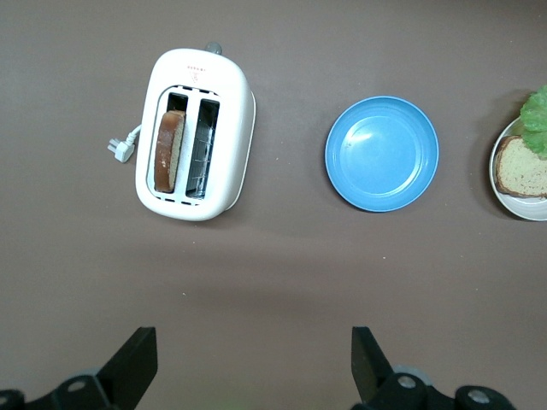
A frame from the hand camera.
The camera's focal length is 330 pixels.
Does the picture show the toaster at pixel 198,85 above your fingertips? yes
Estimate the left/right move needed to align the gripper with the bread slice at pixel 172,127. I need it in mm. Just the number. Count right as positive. -115
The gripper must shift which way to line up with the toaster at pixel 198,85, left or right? left
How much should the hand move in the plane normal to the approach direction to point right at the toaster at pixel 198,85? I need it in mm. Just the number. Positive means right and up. (-90, 196)
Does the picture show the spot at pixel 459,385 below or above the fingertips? below
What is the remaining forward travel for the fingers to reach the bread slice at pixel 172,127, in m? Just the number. 0.244
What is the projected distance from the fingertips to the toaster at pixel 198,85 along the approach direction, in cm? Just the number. 27.5
